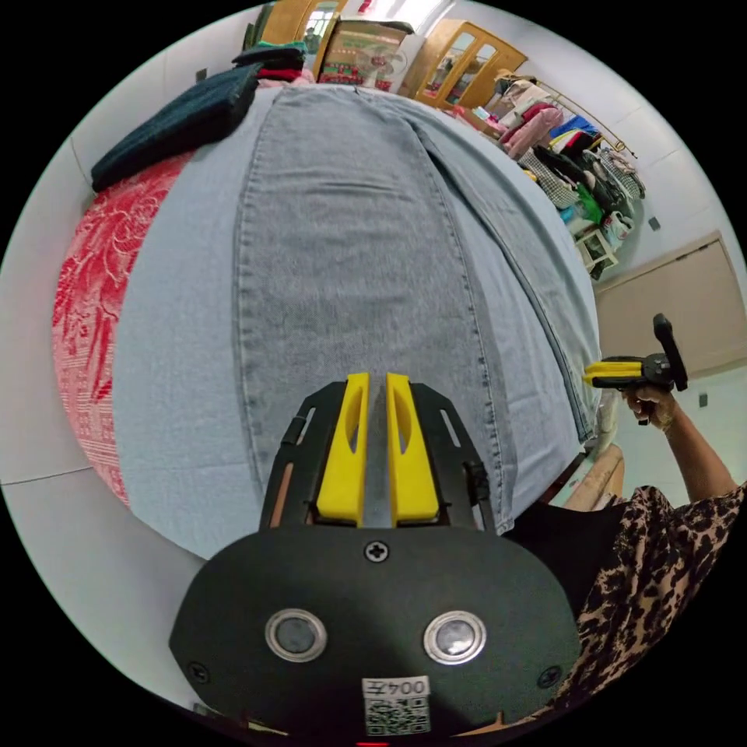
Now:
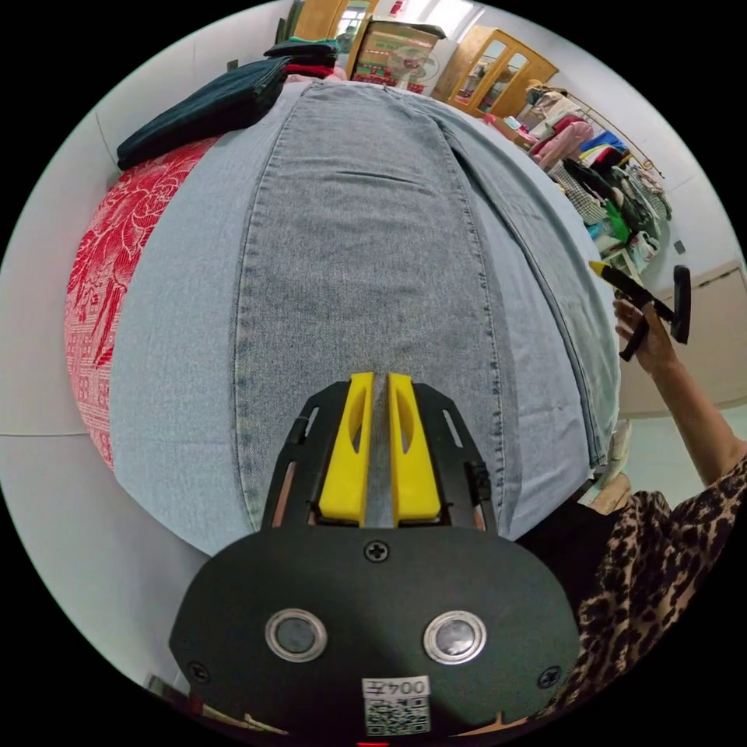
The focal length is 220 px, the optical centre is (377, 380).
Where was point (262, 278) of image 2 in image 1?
[259, 298]
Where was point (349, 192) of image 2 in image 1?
[333, 204]
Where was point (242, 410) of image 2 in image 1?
[256, 429]
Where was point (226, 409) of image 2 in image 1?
[240, 430]
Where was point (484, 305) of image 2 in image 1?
[468, 305]
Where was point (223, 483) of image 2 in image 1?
[246, 500]
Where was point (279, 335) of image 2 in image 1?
[283, 354]
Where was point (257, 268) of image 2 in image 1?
[253, 288]
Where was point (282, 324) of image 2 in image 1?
[284, 342]
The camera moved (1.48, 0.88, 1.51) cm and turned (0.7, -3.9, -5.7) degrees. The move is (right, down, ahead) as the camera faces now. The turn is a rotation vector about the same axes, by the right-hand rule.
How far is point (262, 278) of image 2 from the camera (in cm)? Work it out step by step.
Match in image 1: (259, 298)
Lens distortion: too large to triangulate
Depth ≈ 16.6 cm
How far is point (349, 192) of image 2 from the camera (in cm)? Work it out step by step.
Match in image 1: (333, 204)
Lens distortion: too large to triangulate
Depth ≈ 19.9 cm
